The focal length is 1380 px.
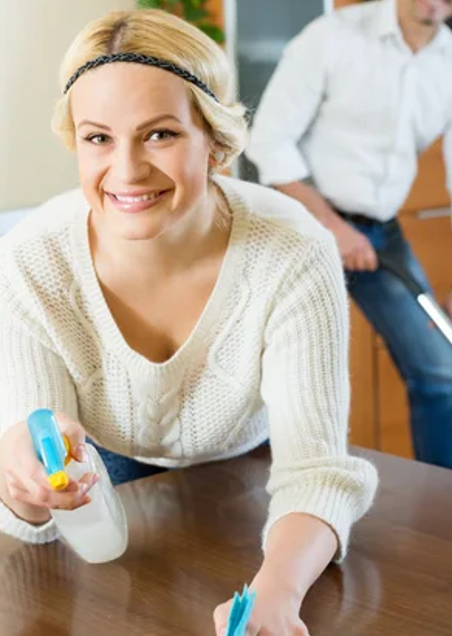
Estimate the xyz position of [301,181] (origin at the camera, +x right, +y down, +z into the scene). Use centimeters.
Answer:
(18, -33, 332)

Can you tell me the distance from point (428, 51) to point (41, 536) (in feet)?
7.22

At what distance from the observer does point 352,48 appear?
11.3 feet

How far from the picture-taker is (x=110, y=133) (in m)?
1.64

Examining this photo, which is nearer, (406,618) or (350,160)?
(406,618)

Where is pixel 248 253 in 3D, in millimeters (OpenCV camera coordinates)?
(29, -84, 1783)

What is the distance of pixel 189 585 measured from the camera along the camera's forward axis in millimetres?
1504

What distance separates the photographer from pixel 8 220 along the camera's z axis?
338cm

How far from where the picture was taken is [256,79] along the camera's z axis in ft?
12.8

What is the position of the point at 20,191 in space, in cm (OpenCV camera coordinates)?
(-55, -34, 370)

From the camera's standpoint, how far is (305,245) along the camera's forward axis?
5.83ft

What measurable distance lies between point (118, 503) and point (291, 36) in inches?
102

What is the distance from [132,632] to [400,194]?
230 centimetres

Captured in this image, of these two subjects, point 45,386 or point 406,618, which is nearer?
point 406,618

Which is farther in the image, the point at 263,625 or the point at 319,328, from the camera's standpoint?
the point at 319,328

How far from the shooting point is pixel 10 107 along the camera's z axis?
143 inches

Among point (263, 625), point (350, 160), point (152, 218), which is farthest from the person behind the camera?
point (350, 160)

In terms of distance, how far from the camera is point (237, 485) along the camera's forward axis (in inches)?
71.7

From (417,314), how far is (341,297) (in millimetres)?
1561

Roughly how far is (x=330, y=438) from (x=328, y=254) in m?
0.25

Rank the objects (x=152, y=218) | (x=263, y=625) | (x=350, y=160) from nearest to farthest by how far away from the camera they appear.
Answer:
(x=263, y=625) → (x=152, y=218) → (x=350, y=160)

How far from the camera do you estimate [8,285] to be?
1749 mm

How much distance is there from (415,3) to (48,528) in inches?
82.1
